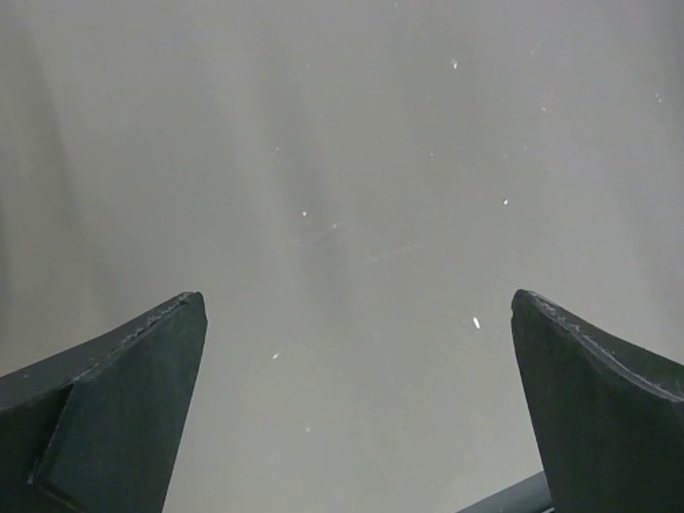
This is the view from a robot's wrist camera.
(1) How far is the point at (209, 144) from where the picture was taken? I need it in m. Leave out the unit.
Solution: 0.332
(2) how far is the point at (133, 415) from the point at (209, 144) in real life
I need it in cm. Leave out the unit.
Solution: 25.1
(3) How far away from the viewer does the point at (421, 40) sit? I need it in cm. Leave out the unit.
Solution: 36.8
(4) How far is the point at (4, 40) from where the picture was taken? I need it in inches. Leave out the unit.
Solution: 12.0
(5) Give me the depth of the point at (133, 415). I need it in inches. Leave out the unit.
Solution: 4.2
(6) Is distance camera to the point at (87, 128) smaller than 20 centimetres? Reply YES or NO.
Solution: NO
